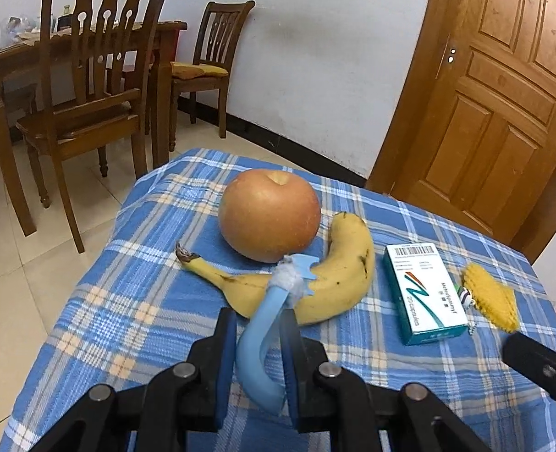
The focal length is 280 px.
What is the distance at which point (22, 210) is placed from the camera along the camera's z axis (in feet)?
2.398

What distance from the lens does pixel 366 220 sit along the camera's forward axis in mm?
288

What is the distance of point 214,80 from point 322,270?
158.5 cm

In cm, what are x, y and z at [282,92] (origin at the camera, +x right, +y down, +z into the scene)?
(3.5, -77.0, 150.1)

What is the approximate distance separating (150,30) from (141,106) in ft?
0.890

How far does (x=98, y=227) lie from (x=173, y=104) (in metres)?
0.776

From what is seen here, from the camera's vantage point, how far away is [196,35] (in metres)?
1.567

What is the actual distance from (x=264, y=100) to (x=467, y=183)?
4.142 ft

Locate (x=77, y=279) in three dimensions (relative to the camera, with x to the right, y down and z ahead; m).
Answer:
(-0.656, 0.166, 0.741)

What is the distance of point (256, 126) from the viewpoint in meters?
1.715

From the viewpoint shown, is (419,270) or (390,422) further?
(419,270)

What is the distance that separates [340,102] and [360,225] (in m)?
1.308

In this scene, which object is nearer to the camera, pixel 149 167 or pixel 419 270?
pixel 419 270

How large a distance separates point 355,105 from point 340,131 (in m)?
0.169

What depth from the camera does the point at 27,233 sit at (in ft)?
2.581

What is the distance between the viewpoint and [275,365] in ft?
0.477

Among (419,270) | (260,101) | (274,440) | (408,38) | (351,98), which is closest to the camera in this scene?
(274,440)

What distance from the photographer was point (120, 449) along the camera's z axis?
4.8cm

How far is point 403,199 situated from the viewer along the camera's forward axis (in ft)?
5.083

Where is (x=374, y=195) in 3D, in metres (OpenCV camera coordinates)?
(0.119, -0.038, 0.335)

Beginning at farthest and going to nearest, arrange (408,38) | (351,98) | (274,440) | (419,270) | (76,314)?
(351,98), (408,38), (419,270), (76,314), (274,440)

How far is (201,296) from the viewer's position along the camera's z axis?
6.72 inches

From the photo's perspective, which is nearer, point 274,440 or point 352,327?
point 274,440
